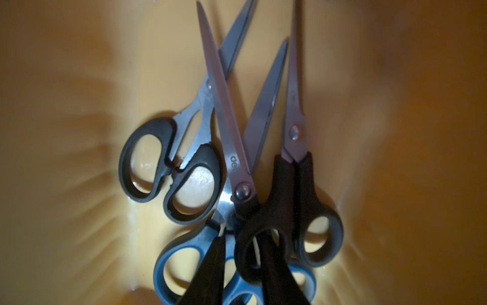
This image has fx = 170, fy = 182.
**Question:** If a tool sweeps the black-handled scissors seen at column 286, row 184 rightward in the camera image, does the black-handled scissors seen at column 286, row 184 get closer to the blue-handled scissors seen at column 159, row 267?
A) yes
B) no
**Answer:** B) no

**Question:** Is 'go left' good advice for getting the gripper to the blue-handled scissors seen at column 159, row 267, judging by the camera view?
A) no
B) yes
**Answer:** B) yes

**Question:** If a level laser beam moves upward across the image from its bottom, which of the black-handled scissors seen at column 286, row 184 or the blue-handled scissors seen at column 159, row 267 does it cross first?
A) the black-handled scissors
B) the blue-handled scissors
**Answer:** B) the blue-handled scissors

